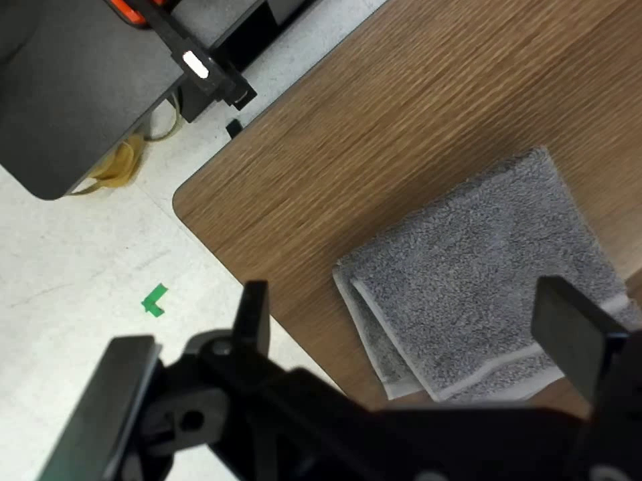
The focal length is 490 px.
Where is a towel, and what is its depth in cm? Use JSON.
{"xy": [436, 283], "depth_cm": 38.1}
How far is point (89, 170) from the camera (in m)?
0.36
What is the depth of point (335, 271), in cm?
38.2
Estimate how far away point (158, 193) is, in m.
1.05
